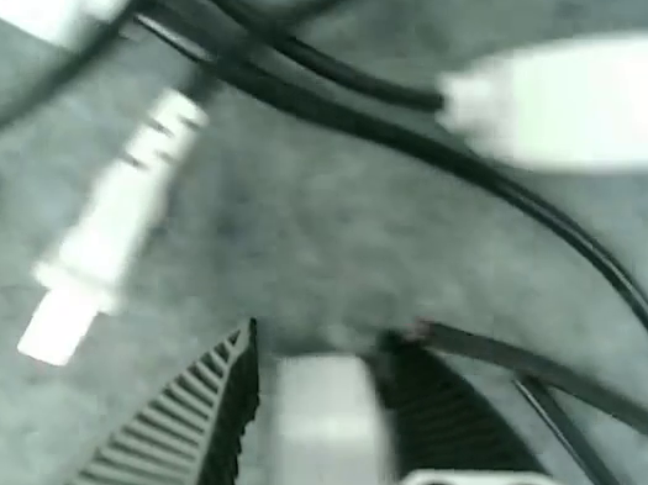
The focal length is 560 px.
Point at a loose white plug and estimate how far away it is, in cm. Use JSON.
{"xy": [108, 225], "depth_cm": 9.4}
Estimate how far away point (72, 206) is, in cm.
10.3
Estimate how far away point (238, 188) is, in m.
0.105
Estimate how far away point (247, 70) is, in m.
0.100
